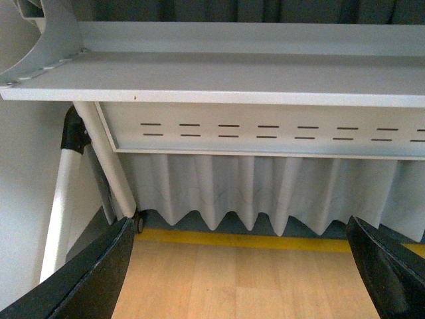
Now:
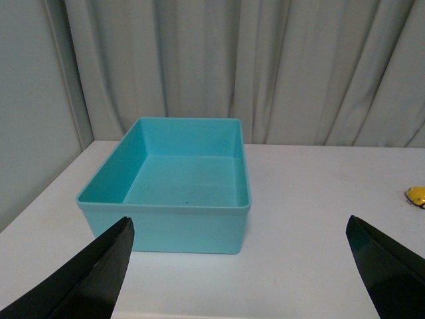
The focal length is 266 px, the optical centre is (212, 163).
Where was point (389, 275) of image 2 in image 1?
on the gripper
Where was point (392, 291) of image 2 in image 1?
on the gripper
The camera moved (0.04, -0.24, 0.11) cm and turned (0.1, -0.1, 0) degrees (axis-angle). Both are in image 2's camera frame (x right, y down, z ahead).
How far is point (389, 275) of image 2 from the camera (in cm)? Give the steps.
Same point in image 1: it moves with the camera, so can't triangulate
Depth by eye ~ 7.9 cm
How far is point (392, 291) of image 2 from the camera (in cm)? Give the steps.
Same point in image 1: it moves with the camera, so can't triangulate
Depth by eye ~ 7.8 cm
